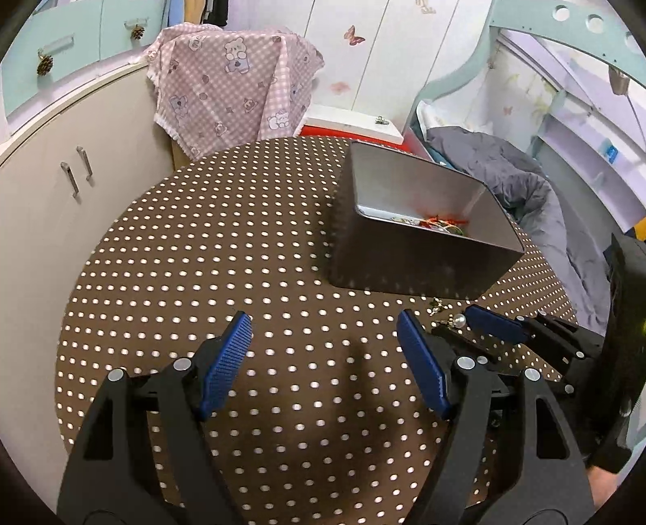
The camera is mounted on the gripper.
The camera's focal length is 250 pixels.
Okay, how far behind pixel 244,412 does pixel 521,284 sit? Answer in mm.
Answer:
111 millimetres
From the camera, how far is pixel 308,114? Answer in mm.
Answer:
1182 millimetres
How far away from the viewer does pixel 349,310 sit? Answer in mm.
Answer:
167 millimetres
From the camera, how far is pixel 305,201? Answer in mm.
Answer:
227 millimetres
